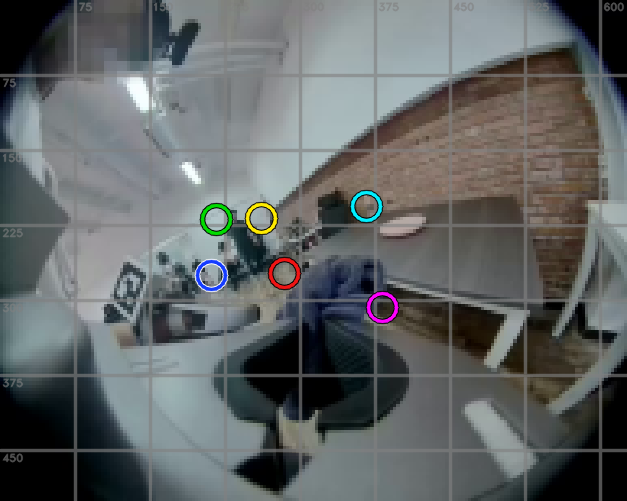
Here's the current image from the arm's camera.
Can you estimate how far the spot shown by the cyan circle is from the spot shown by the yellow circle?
3.72 m.

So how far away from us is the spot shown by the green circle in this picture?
3.84 m.

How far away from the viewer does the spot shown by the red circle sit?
3.08 m.

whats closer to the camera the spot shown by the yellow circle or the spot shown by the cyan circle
The spot shown by the cyan circle.

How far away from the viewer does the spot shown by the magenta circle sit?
1.24 m.

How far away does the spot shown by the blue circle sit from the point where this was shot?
3.77 m.

